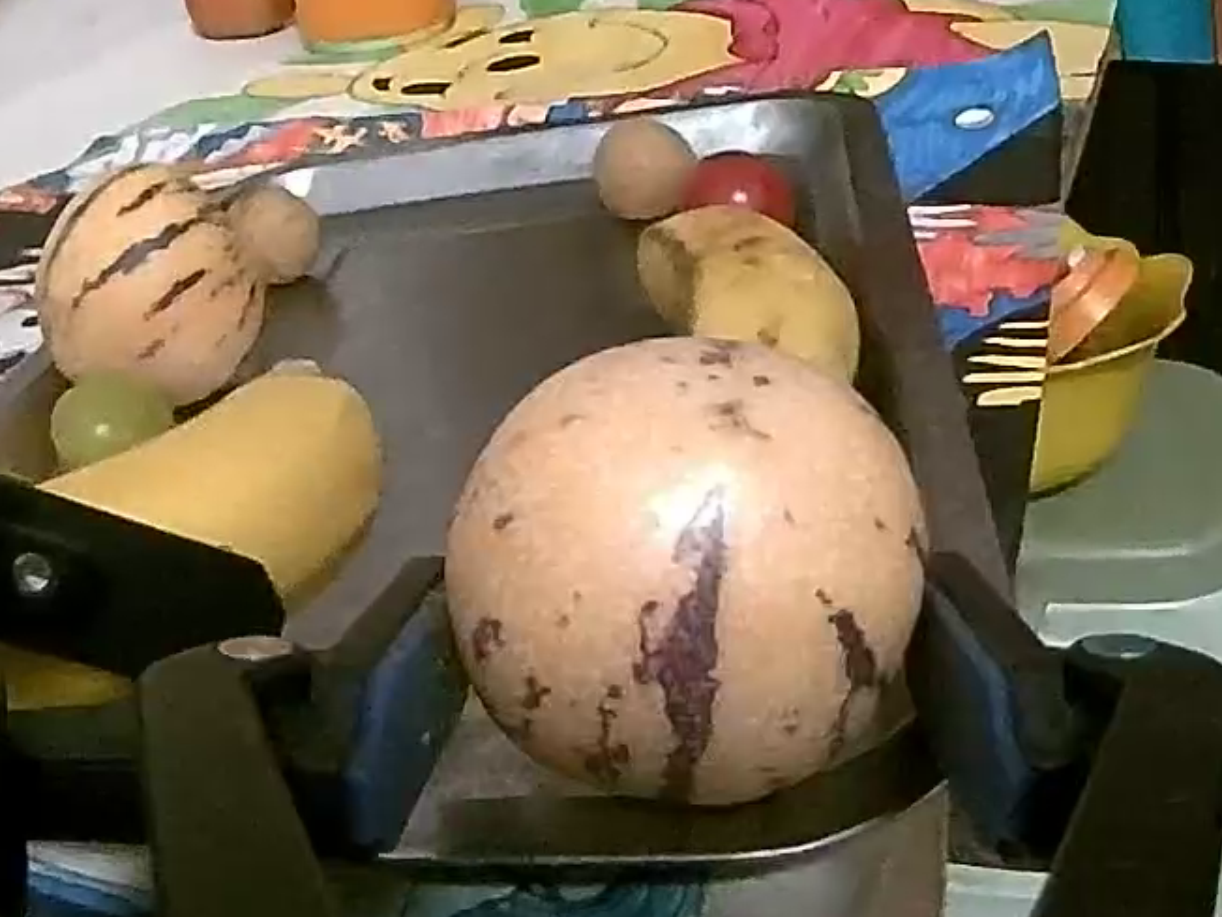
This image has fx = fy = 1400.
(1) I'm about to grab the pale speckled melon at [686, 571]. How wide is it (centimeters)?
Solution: 4.5 cm, roughly.
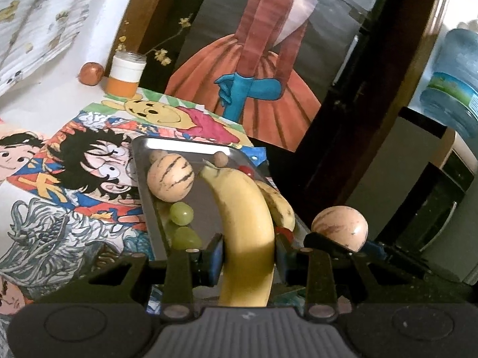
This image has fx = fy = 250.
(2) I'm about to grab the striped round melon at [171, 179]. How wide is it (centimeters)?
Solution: 5.2 cm, roughly.
